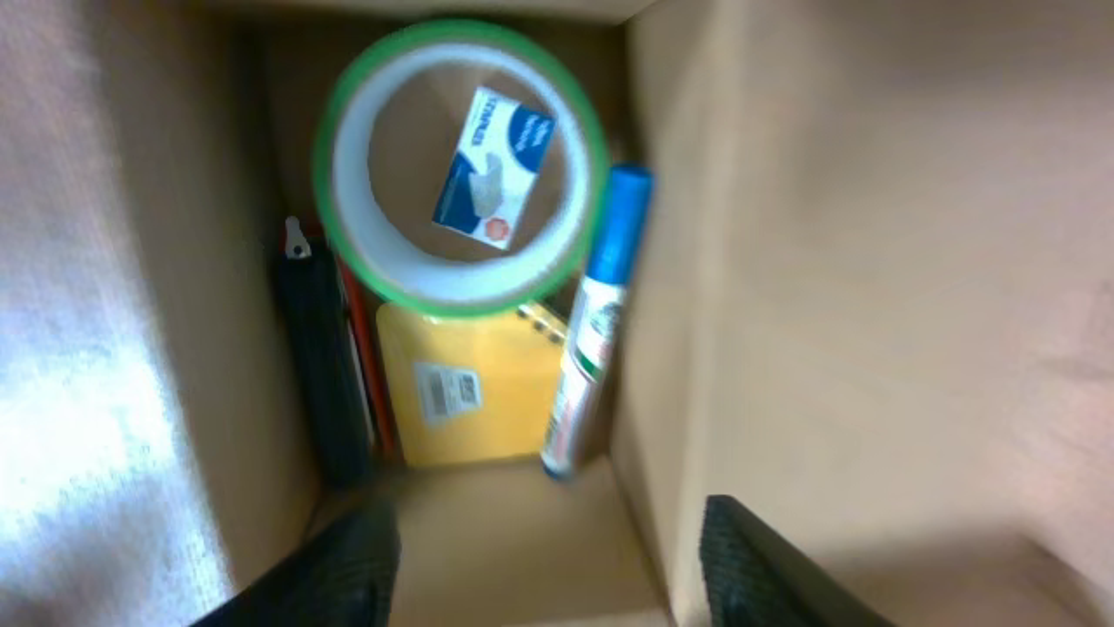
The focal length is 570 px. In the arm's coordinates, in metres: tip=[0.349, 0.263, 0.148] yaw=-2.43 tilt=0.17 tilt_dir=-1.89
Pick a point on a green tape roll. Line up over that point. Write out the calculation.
Green tape roll: at (439, 286)
Going straight down, the gripper lands at: (509, 314)
Offset right in the image: about -0.023 m
Offset up in the image: about 0.007 m
Image right, in the arm's axes = (cos(yaw), sin(yaw)) = (cos(-2.43), sin(-2.43)) = (-0.757, -0.653)
Image up, in the arm's axes = (-sin(yaw), cos(yaw)) = (0.653, -0.757)
Move = offset right * image right + offset up * image up = -0.023 * (-0.757, -0.653) + 0.007 * (0.653, -0.757) = (0.022, 0.010) m
Target = tip + move = (0.349, 0.263) + (0.022, 0.010) = (0.371, 0.273) m
Length of the move = sqrt(0.022^2 + 0.010^2) = 0.024 m
Lined up before moving (within 0.02 m)? 0.024 >= 0.02, so no
